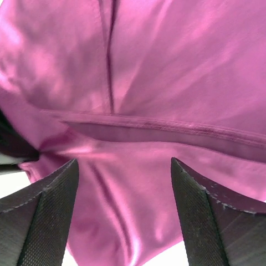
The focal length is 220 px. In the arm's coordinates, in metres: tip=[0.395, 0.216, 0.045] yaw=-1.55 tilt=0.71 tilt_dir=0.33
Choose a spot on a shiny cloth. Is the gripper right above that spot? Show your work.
Shiny cloth: at (171, 72)
Where the gripper would land: (134, 151)
Offset right in the image ~ 0.029 m
Offset up in the image ~ 0.062 m
Image right, in the arm's axes = (cos(yaw), sin(yaw)) = (cos(-1.55), sin(-1.55)) = (0.021, -1.000)
Image up, in the arm's axes = (-sin(yaw), cos(yaw)) = (1.000, 0.021)
Move = offset right * image right + offset up * image up = 0.029 * (0.021, -1.000) + 0.062 * (1.000, 0.021) = (0.063, -0.028) m
Goal = tip + move = (0.395, 0.216) + (0.063, -0.028) = (0.458, 0.188) m
Distance to move = sqrt(0.063**2 + (-0.028)**2) = 0.069 m
Lined up (within 0.02 m)? 0.069 >= 0.02, so no
